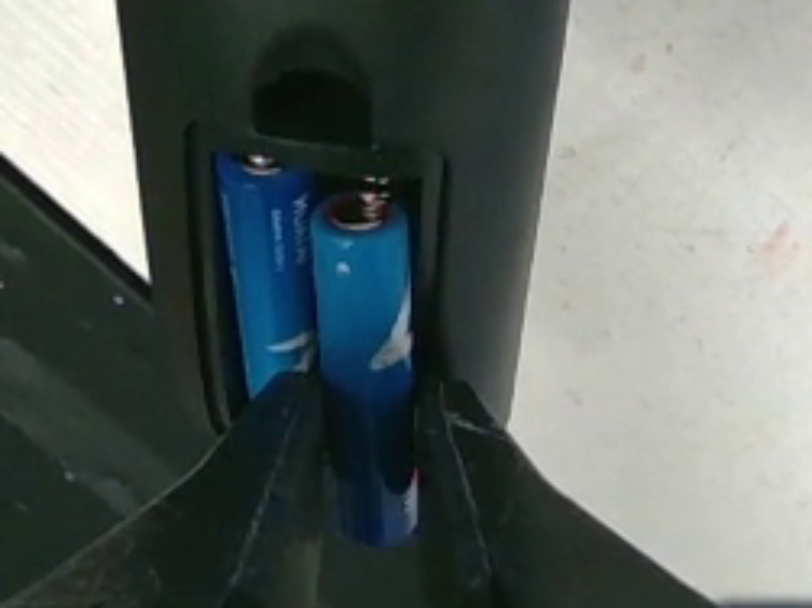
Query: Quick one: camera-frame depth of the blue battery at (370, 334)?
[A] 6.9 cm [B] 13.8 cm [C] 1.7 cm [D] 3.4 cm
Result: [B]
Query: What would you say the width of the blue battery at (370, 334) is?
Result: 1.1 cm
